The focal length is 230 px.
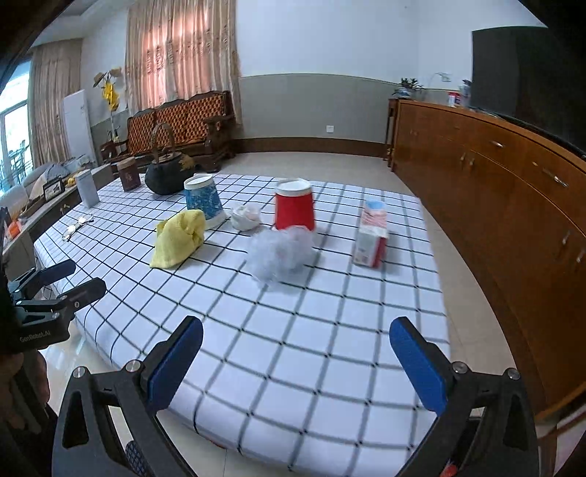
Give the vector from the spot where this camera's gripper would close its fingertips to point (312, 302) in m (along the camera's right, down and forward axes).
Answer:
(0.018, 0.018, 0.116)

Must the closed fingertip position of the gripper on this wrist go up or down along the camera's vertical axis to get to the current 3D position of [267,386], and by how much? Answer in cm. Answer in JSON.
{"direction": "down", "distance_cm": 7.9}

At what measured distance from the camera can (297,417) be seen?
0.483ft

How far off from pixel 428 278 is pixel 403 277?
0.129 ft

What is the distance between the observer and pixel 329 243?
330 millimetres

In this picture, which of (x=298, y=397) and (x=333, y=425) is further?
(x=298, y=397)

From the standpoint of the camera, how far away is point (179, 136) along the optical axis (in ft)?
7.123

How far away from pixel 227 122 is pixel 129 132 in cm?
152.3

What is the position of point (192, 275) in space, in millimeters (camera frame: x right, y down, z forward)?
(-139, 30, 282)

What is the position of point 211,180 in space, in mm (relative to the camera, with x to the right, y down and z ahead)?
(-141, -123, 346)

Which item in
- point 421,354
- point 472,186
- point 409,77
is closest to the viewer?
point 421,354

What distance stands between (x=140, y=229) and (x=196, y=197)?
171 mm

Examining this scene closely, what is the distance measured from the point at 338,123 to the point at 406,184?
1.128m

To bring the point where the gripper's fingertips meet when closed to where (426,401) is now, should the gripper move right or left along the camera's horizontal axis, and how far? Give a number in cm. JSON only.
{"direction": "right", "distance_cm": 4.9}

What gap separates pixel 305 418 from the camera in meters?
0.146

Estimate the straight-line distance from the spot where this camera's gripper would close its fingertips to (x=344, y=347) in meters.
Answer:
0.099

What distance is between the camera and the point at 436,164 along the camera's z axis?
120.6cm

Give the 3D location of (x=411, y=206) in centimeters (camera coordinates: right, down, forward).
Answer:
(25.3, -10.2, 43.3)

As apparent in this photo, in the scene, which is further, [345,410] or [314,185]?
[314,185]

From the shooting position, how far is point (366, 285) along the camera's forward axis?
263 mm

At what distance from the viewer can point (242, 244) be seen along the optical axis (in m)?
0.332

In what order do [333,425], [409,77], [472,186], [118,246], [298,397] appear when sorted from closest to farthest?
[333,425]
[298,397]
[118,246]
[472,186]
[409,77]

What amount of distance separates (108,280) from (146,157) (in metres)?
2.408

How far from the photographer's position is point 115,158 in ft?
6.387

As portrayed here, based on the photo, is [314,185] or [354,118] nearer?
[314,185]

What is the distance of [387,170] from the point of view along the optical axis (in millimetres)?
2052

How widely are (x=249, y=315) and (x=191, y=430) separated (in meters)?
0.141
